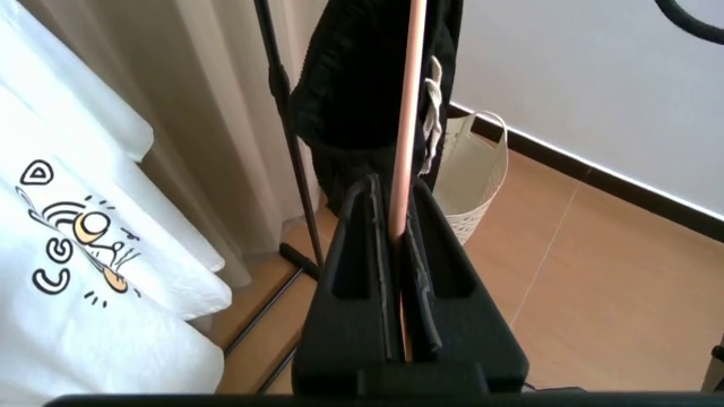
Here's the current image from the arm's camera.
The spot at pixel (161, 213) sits 64.5 centimetres from the camera.
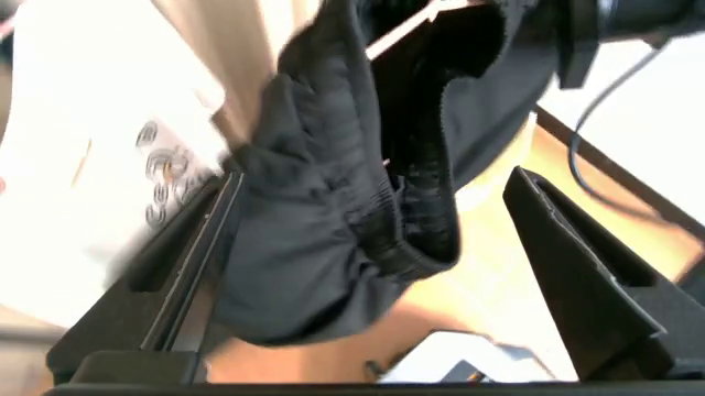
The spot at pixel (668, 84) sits 113.7 centimetres from the camera.
